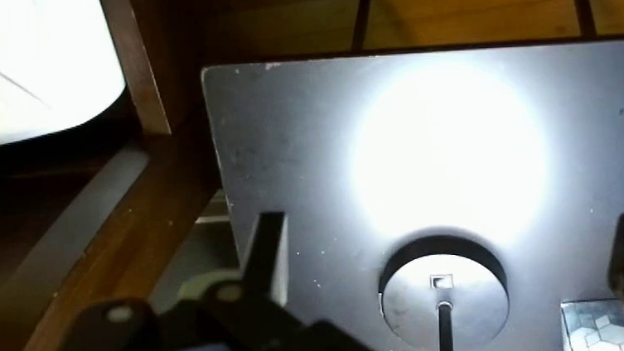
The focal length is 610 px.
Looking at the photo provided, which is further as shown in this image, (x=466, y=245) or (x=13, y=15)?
(x=13, y=15)

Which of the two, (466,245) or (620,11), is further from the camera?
(620,11)

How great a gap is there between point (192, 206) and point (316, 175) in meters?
0.332

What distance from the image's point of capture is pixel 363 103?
517 mm

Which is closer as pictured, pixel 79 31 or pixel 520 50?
pixel 520 50

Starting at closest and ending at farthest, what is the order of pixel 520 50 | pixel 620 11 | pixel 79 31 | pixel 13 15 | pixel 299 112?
pixel 520 50 < pixel 299 112 < pixel 13 15 < pixel 79 31 < pixel 620 11

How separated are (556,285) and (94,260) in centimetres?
44.9

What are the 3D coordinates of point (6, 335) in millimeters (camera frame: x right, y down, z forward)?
(-262, 138, 531)

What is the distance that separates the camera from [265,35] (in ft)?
4.237

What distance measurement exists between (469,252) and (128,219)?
1.228 ft

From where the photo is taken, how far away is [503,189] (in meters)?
0.525

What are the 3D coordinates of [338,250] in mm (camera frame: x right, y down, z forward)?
(26, 72, 585)

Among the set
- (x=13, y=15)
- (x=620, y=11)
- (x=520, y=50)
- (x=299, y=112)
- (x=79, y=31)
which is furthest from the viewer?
(x=620, y=11)

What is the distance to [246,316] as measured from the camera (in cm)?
11.1

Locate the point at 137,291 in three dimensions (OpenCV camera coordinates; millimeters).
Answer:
(-195, 131, 689)

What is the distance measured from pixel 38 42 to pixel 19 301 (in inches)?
10.65

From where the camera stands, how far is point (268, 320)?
0.109 metres

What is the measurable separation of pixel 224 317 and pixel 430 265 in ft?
1.469

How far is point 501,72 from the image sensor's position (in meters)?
0.485

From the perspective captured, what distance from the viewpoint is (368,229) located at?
569 mm

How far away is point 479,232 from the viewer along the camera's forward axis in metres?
0.547

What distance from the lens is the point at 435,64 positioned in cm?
49.2

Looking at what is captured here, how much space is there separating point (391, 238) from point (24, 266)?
36.9cm
